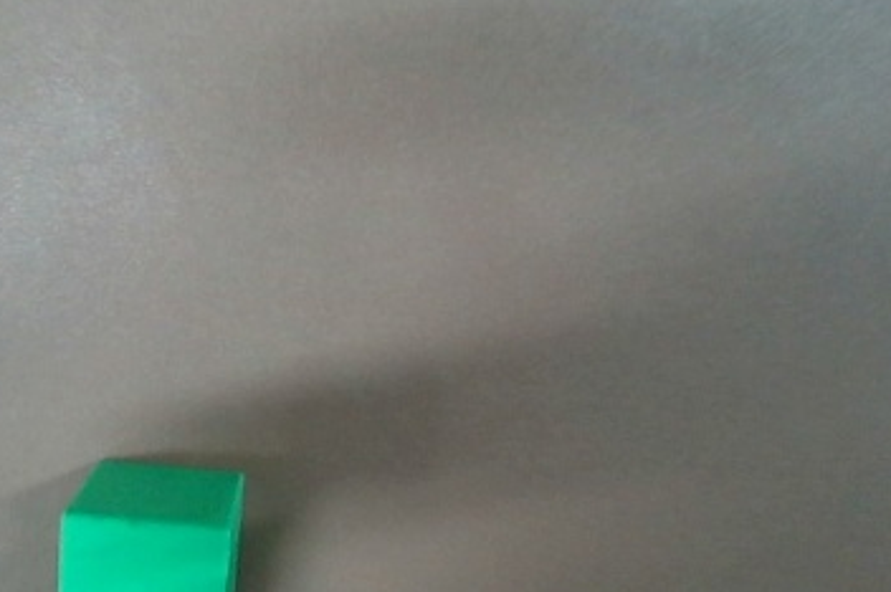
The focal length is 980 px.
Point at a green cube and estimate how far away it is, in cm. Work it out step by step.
Pixel: (150, 527)
Edges: (60, 563), (234, 577)
Apparent size = √((234 − 60)² + (577 − 563)²) = 175 px
Actual size ≈ 3.7 cm
Depth = focal length × actual size ÷ apparent size = 980 × 3.7 ÷ 175 = 20.7 cm
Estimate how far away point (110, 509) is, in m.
0.208
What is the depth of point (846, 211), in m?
0.218
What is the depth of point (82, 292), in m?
0.227
